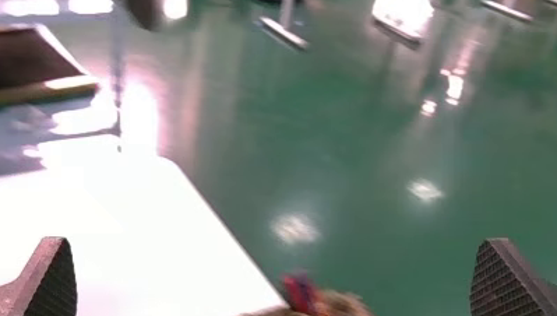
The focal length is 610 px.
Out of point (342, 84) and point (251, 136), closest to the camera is point (251, 136).
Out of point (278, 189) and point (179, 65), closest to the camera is point (278, 189).
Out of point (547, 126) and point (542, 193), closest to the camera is point (542, 193).
